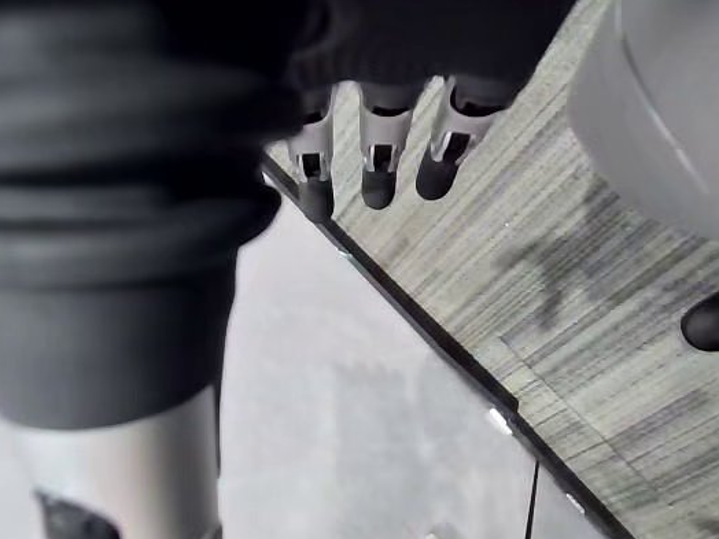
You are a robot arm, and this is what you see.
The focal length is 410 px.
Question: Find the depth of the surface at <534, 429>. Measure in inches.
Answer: Approximately 25.3 in.

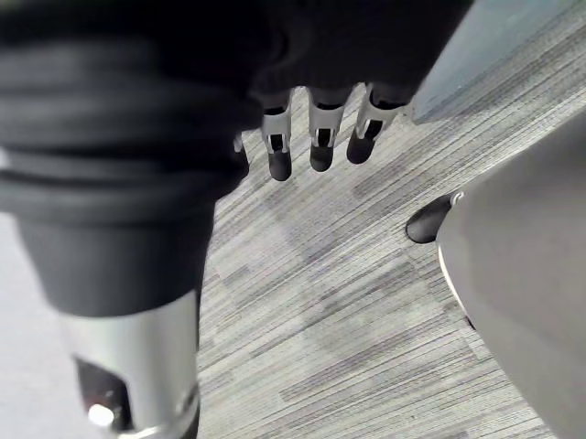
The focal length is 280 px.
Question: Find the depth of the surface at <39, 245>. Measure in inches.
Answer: Approximately 1.7 in.

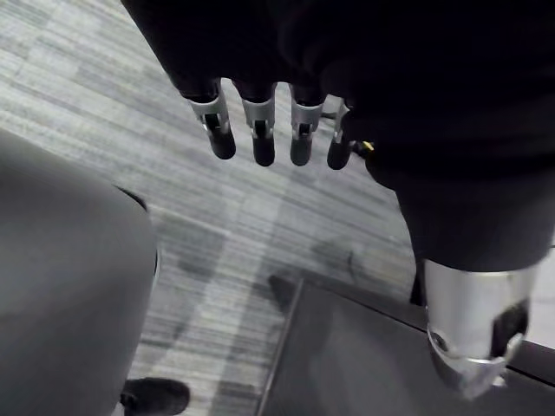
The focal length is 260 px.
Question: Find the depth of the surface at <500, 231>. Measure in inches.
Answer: Approximately 2.4 in.

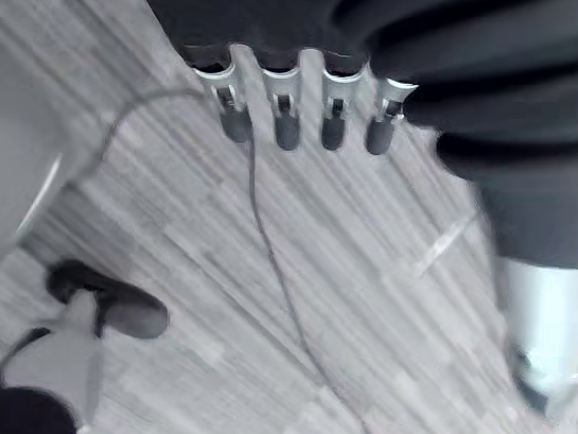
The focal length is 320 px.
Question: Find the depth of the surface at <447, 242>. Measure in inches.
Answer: Approximately 28.6 in.

